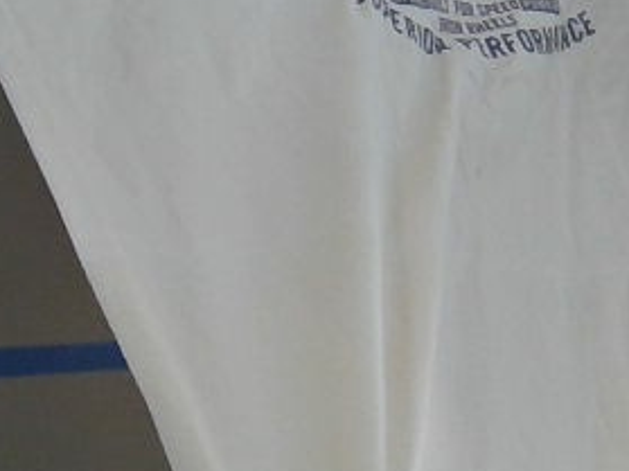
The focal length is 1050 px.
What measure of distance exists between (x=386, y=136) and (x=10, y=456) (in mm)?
156

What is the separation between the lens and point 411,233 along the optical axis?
312 millimetres

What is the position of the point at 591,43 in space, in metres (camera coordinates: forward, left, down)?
(0.390, -0.099, -0.068)

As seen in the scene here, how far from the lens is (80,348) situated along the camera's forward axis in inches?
13.46

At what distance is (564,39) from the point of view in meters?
0.385

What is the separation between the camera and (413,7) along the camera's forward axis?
353mm

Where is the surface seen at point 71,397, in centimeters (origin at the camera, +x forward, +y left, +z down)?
(33.8, 8.0, 5.3)

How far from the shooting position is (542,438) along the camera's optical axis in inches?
12.51

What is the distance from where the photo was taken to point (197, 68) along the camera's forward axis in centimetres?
29.5

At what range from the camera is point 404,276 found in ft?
0.995

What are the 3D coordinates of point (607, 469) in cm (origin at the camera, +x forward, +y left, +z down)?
(32.8, -9.2, 7.4)

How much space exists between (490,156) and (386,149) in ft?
0.145

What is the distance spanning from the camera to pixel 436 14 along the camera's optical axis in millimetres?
358

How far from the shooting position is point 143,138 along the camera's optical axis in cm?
27.5
